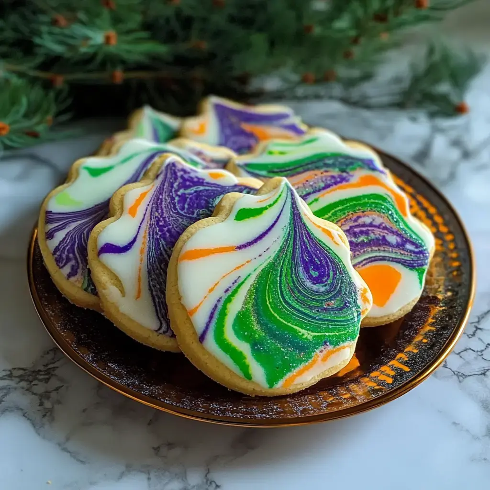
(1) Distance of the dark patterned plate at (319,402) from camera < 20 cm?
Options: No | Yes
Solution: No
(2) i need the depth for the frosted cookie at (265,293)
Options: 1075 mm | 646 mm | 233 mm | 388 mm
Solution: 388 mm
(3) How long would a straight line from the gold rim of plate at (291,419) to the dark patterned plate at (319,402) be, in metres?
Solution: 0.016 m
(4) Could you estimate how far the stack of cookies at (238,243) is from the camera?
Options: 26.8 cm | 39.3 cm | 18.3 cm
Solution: 39.3 cm
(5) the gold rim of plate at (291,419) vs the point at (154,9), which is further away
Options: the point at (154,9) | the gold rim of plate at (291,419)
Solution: the point at (154,9)
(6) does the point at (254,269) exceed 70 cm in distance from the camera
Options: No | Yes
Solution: No
